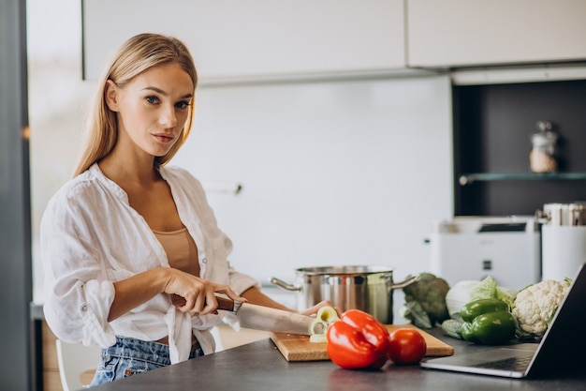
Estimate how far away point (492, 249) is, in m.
3.07
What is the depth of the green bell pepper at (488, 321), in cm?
164.7
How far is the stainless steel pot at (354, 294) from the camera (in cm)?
181.2
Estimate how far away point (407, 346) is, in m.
1.44
